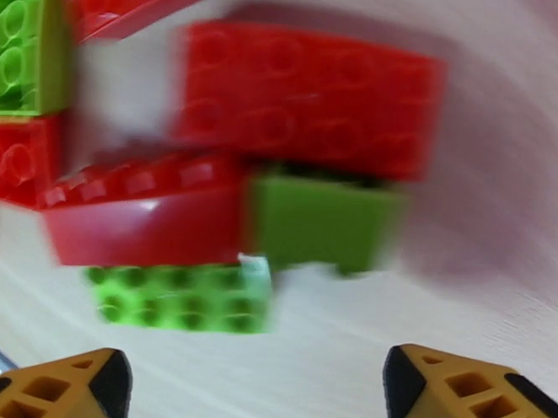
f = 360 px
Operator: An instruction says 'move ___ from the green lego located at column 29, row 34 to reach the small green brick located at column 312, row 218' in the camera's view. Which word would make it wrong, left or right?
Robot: left
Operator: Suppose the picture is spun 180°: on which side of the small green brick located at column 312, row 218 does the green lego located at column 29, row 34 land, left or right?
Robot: right
